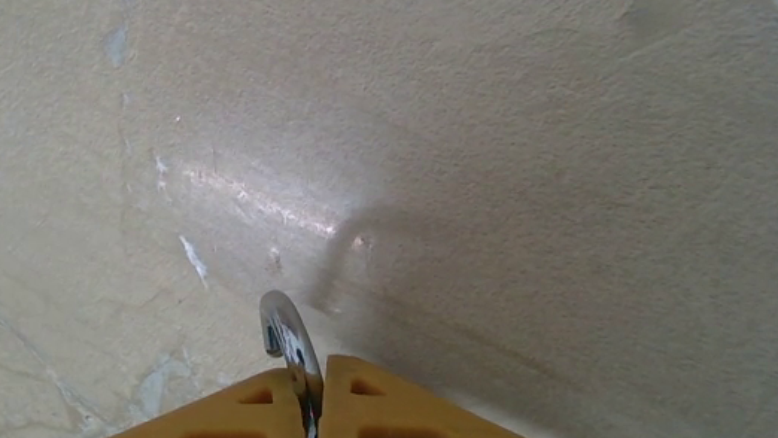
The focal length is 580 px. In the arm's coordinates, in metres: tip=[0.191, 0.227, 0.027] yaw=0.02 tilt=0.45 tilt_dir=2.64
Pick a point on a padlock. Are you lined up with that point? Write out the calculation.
Padlock: pixel (288, 340)
Going straight down, the gripper lands at: (352, 359)
Offset right in the picture: about -0.006 m
Offset up in the picture: about 0.010 m
Picture right, in the arm's axes = (cos(yaw), sin(yaw)) = (cos(0.02), sin(0.02)) = (1.000, 0.020)
Picture up, in the arm's axes = (-sin(yaw), cos(yaw)) = (-0.020, 1.000)
Move = offset right * picture right + offset up * picture up = -0.006 * (1.000, 0.020) + 0.010 * (-0.020, 1.000) = (-0.006, 0.010) m
Target = tip + move = (0.191, 0.227) + (-0.006, 0.010) = (0.185, 0.237) m
Length of the move = sqrt((-0.006)^2 + 0.010^2) = 0.012 m
Lined up (within 0.02 m)? 0.012 < 0.02, so yes
